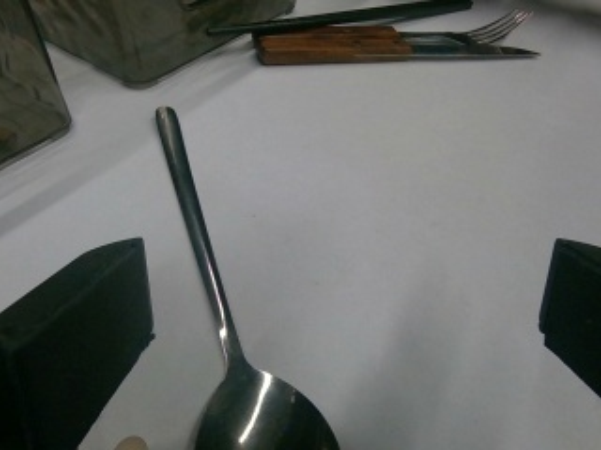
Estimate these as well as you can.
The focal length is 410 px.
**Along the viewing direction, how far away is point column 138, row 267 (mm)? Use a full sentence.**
In camera coordinates, point column 138, row 267 has a depth of 75 mm.

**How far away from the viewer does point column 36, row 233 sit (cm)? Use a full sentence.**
The depth of point column 36, row 233 is 15.2 cm.

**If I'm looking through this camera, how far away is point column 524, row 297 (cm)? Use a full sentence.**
The camera sees point column 524, row 297 at a depth of 15.8 cm.

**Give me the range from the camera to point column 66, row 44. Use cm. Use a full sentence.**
Point column 66, row 44 sits 22.2 cm from the camera.

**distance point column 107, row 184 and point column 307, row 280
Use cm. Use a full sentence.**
Going straight from point column 107, row 184 to point column 307, row 280 covers 9.3 cm.

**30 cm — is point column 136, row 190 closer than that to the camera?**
yes

